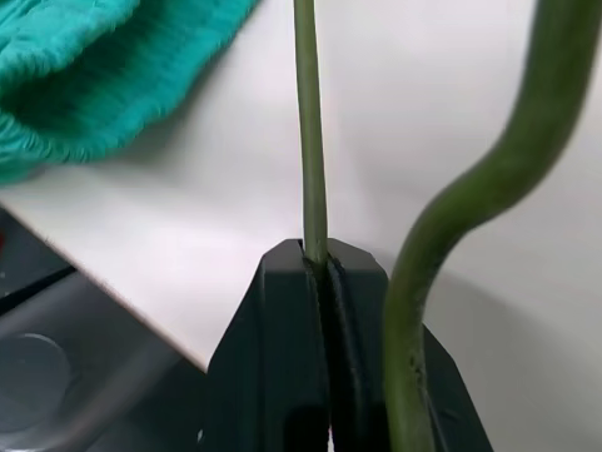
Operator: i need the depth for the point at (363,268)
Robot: 0.08 m
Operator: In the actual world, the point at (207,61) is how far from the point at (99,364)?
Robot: 0.24 m
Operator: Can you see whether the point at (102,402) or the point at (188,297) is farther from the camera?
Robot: The point at (102,402)
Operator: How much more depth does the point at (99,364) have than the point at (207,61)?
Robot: 0.17 m
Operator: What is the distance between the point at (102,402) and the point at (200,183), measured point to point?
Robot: 0.22 m
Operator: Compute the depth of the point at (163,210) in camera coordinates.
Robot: 0.13 m
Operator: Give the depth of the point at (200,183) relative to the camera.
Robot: 0.13 m
